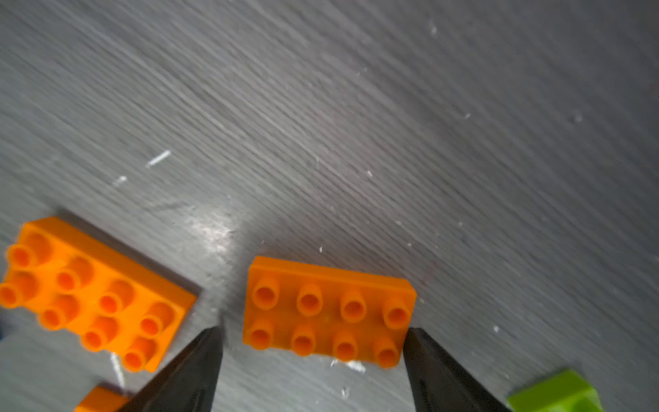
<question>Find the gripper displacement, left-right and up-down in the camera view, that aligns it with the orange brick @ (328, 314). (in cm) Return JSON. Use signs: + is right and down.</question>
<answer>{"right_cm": 0.2, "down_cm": -1.9}</answer>
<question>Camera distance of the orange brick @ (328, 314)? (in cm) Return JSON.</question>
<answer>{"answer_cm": 8.3}</answer>
